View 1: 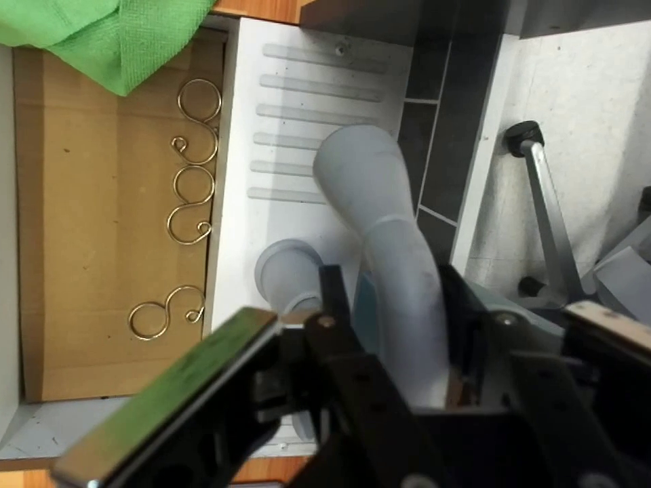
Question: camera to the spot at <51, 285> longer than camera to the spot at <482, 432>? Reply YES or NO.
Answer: YES

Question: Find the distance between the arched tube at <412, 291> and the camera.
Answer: about 0.147 m

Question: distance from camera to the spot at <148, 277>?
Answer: about 0.422 m

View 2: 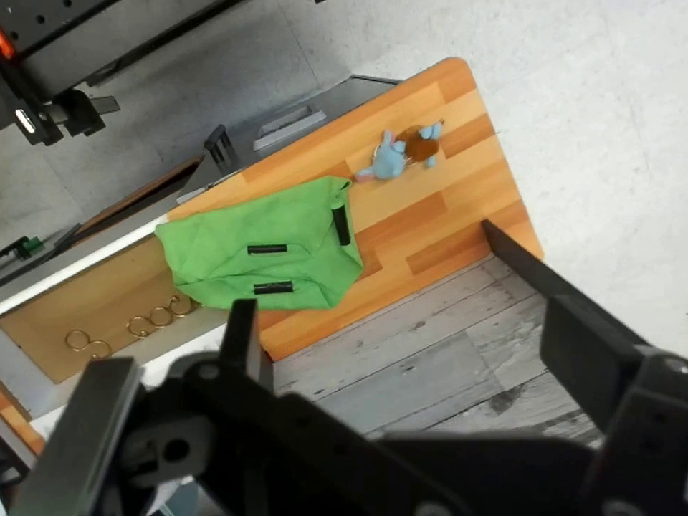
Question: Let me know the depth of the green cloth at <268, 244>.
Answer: about 0.623 m

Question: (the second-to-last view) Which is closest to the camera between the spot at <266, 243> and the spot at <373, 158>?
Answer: the spot at <373, 158>

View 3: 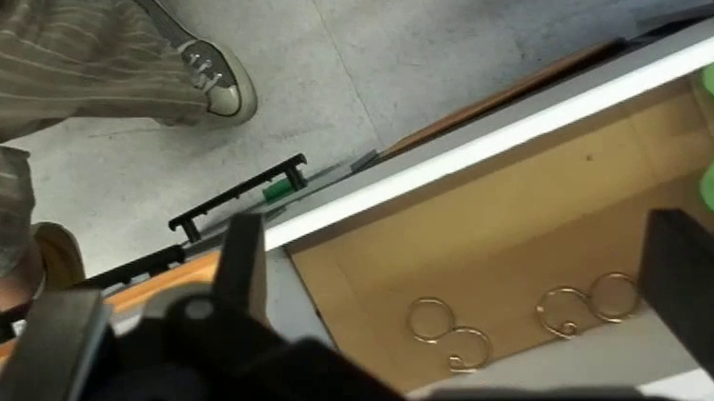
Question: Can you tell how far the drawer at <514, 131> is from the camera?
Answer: about 0.398 m

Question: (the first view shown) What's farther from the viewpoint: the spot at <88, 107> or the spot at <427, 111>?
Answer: the spot at <88, 107>

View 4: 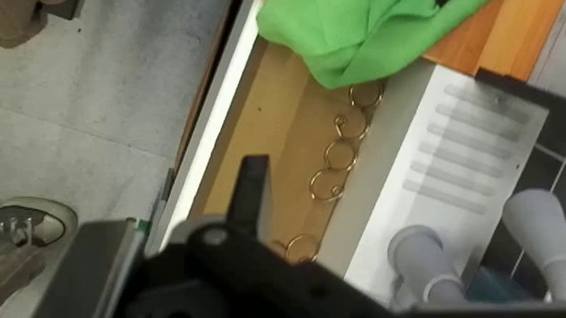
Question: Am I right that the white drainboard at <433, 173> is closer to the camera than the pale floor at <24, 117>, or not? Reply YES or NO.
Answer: YES

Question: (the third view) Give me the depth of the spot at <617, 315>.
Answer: about 0.484 m

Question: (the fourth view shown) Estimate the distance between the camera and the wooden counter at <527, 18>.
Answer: about 0.474 m

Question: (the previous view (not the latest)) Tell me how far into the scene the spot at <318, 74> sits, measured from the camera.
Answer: about 1.023 m

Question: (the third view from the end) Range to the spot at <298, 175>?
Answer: about 0.611 m

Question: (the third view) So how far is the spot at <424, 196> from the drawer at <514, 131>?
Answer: about 0.110 m

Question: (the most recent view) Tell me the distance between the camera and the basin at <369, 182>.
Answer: about 0.545 m

